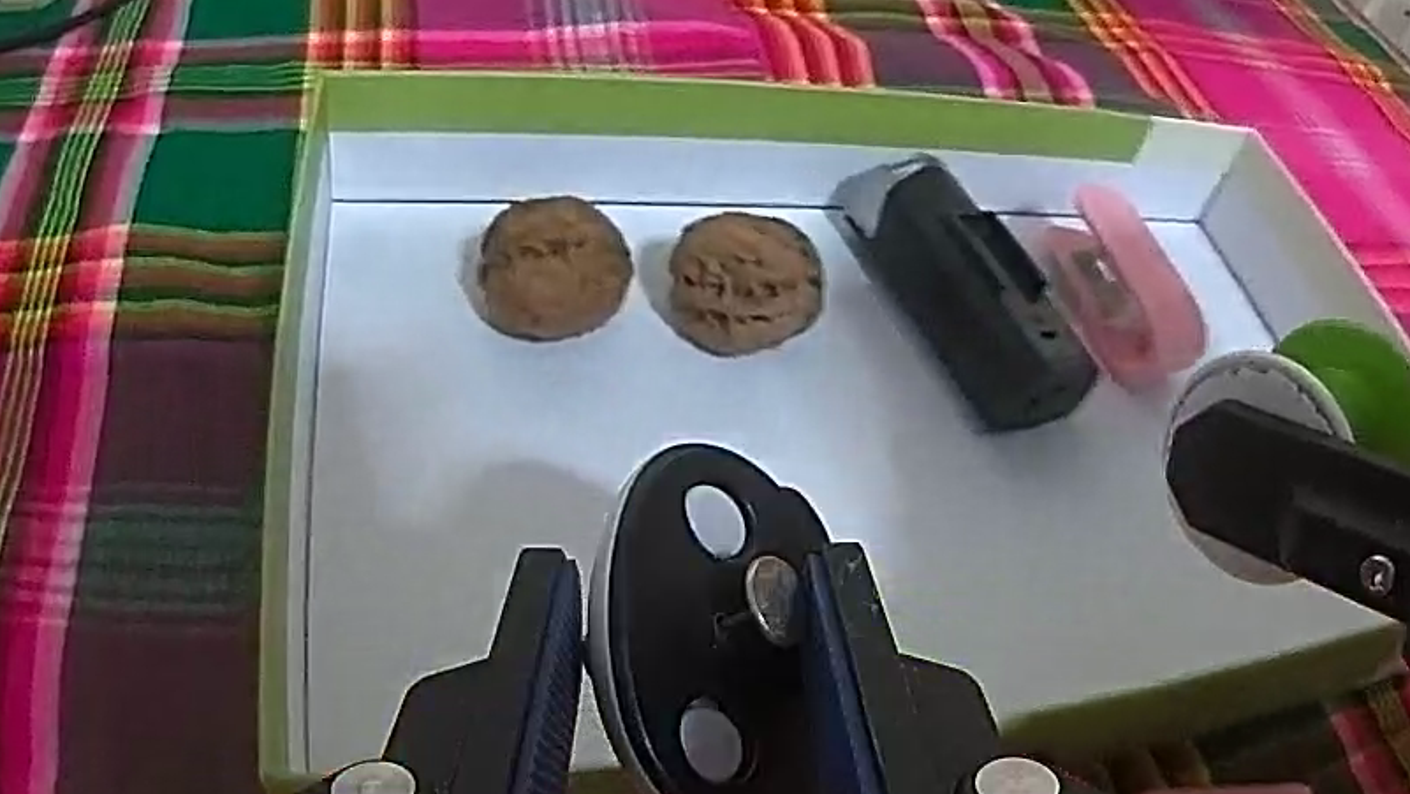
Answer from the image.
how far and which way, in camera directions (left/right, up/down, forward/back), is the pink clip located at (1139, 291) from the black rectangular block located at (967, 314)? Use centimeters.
4.3 to the right, then 0.5 up, then 0.8 forward
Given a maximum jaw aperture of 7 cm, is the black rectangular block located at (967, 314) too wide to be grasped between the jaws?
nope
